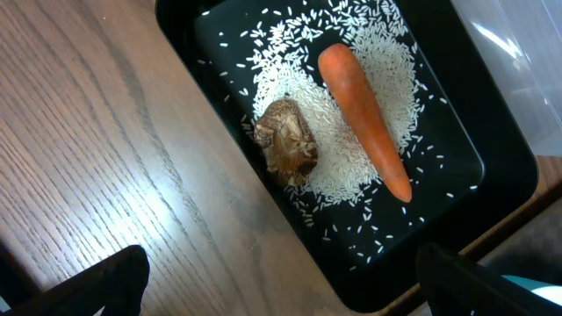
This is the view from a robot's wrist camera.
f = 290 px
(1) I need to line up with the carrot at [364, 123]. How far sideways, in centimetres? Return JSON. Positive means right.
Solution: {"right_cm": 6.2}
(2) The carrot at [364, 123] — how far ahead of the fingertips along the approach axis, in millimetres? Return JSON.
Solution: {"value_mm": 136}
